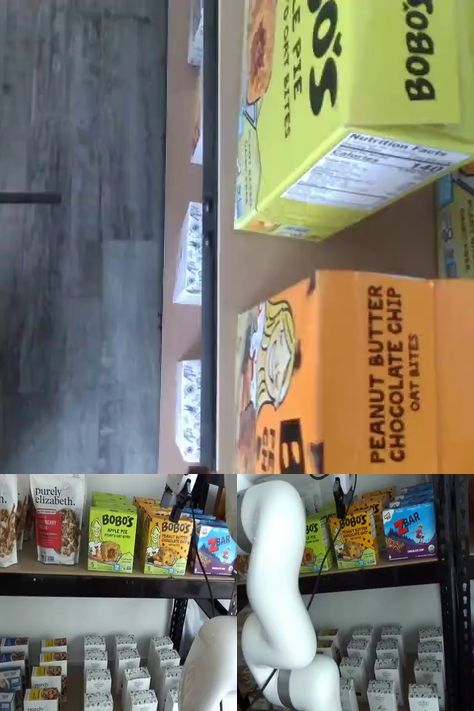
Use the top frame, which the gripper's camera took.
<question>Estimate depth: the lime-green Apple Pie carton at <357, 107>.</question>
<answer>Around 6.9 in.</answer>
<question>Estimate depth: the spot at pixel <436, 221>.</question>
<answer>Around 13.3 in.</answer>
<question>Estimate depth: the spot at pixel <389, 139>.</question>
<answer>Around 7.2 in.</answer>
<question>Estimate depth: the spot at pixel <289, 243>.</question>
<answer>Around 12.6 in.</answer>
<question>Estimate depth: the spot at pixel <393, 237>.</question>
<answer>Around 13.1 in.</answer>
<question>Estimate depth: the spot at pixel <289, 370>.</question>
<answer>Around 7.3 in.</answer>
